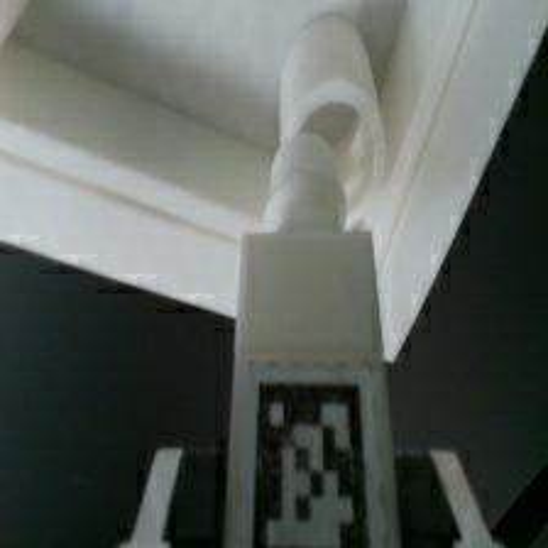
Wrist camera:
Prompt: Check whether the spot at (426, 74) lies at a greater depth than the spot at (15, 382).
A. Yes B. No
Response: B

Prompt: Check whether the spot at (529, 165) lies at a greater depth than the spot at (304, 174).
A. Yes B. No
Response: A

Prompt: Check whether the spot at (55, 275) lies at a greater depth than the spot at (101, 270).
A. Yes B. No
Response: A

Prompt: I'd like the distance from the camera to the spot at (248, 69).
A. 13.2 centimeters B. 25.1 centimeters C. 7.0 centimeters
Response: A

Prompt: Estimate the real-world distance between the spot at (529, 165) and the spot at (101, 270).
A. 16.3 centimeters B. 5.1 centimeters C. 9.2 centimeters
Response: A

